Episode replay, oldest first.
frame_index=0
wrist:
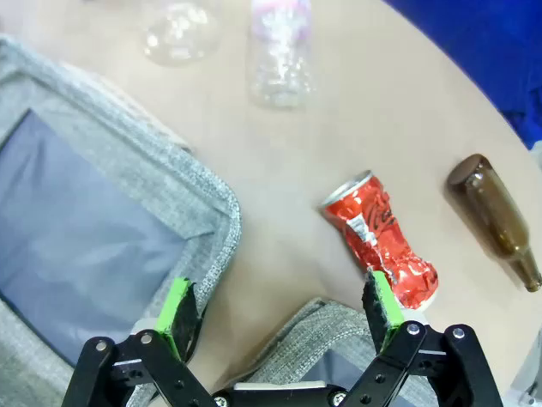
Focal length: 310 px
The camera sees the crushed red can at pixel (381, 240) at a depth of 23.5 cm.
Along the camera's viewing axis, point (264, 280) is 25.7 cm out.
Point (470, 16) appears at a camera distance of 25.4 cm.
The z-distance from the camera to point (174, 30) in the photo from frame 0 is 27.2 cm.
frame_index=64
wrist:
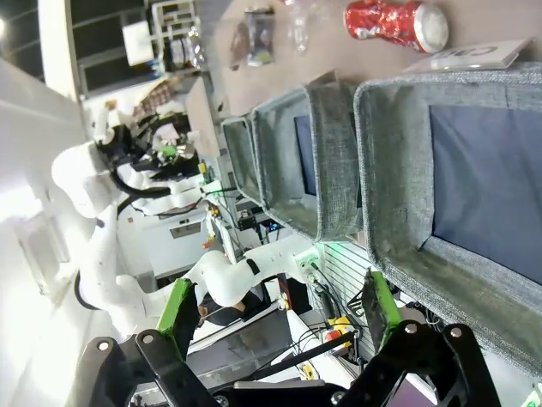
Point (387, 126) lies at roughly 33.3 cm from the camera.
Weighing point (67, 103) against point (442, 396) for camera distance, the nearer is point (442, 396).
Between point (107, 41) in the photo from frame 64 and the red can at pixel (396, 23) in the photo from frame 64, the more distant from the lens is point (107, 41) in the photo from frame 64.
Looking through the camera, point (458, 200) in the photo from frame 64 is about 30.4 cm away.
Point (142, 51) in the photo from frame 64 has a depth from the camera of 448.6 cm.
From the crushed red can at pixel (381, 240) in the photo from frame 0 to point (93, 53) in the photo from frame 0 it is 32.5 cm.
